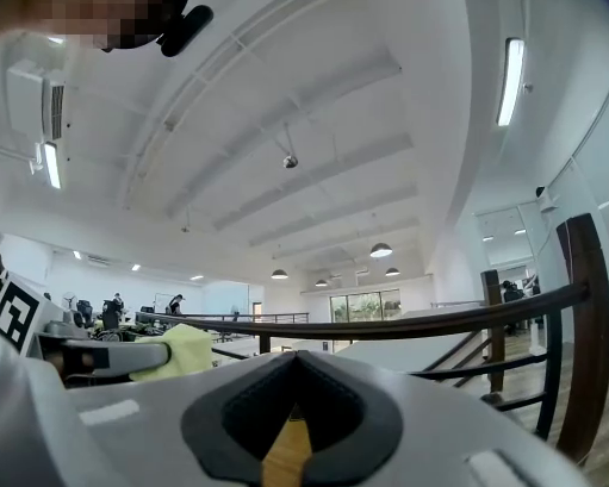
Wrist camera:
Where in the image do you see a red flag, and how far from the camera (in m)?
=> I don't see a red flag.
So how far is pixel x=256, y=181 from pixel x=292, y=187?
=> 0.80 meters
